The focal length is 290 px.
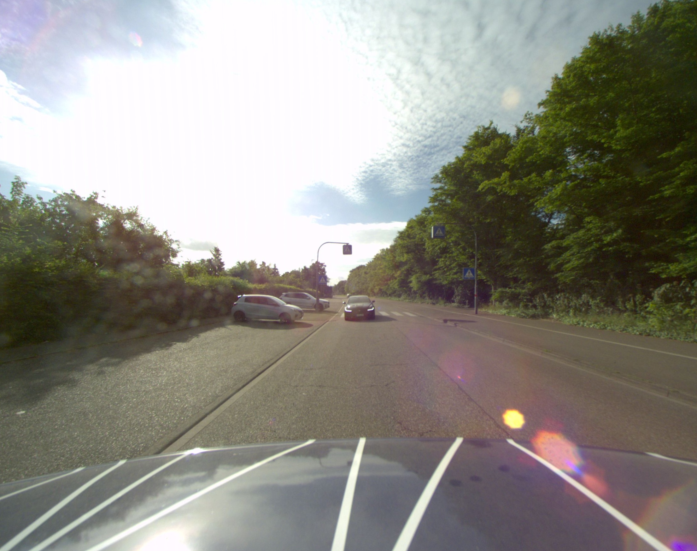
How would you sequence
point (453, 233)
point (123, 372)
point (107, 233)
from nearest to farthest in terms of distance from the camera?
point (123, 372) < point (107, 233) < point (453, 233)

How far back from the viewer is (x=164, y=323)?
1337 centimetres

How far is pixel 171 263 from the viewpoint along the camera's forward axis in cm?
1960

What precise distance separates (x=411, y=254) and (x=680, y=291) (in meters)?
30.5

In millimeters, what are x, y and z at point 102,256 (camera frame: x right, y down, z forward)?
(-12561, -945, 15614)

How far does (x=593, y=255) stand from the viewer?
12.4 metres

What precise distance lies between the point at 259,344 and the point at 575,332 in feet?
38.5

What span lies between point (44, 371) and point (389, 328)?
34.8ft

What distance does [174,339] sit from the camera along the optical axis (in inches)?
414

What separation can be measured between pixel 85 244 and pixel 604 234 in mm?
24123

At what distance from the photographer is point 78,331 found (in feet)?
30.7

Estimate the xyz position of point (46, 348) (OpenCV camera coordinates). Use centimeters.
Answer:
(-824, 203, 824)

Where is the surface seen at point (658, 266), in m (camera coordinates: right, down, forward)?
(11.18, -0.31, 9.75)

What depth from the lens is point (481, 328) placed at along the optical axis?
12.4m

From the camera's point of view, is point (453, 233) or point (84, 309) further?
point (453, 233)

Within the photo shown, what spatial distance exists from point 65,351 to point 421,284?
34048 millimetres

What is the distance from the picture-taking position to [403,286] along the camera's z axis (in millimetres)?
52272

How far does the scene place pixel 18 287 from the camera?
7.91 metres

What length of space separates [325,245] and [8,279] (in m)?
19.0

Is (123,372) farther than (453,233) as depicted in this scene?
No

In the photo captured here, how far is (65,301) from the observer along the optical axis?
9.01 m

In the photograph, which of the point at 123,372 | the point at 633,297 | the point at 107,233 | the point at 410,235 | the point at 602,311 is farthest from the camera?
the point at 410,235

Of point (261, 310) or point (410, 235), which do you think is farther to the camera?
point (410, 235)
